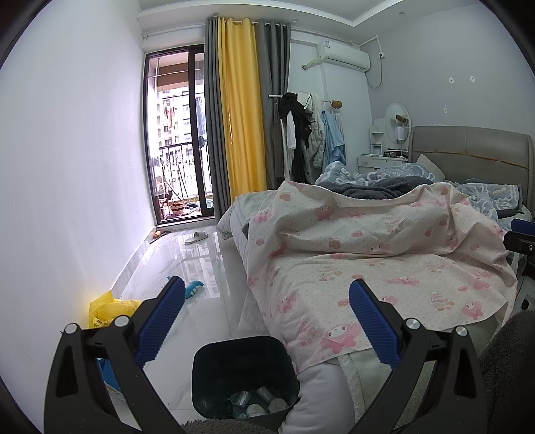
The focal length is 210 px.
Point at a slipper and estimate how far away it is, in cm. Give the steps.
Location: (196, 237)
Edges: (184, 242), (205, 232)
Apparent span = √((205 − 184)² + (242 − 232)²) = 23 px
Real span ≈ 22.3 cm
Distance = focal length × real span / apparent span = 210 × 22.3 / 23 = 203.6 cm
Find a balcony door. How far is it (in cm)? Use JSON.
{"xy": [177, 140], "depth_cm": 282.4}
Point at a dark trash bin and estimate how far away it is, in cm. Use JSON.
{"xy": [246, 374], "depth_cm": 48.4}
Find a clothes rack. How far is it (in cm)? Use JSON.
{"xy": [301, 134], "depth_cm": 191.1}
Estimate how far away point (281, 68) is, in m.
1.883
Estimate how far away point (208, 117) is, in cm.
180.3
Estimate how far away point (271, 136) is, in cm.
202.0
